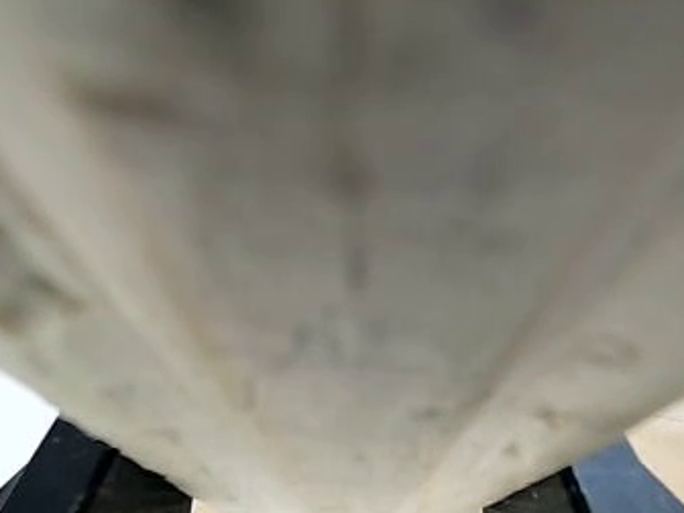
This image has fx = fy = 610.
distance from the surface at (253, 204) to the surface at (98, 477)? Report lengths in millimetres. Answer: 40 mm
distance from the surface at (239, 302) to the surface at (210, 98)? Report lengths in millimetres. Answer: 16 mm
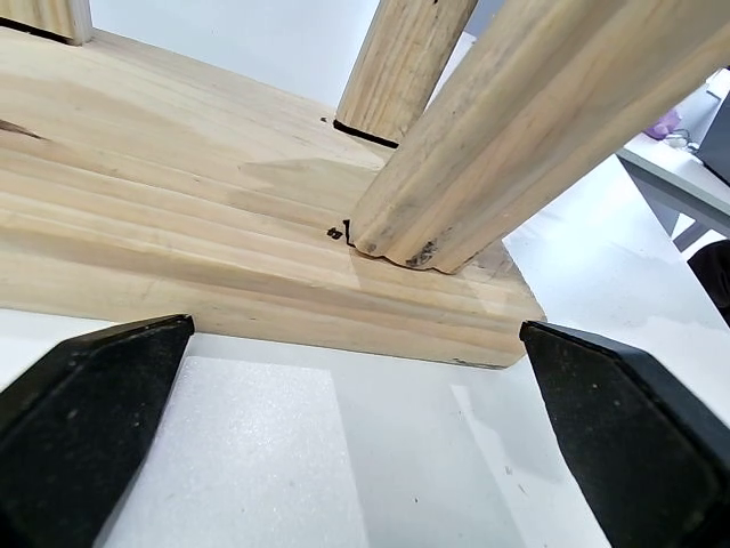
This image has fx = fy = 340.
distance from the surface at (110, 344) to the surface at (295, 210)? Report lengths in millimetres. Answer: 66 mm
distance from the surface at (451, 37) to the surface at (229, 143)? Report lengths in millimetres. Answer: 112 mm
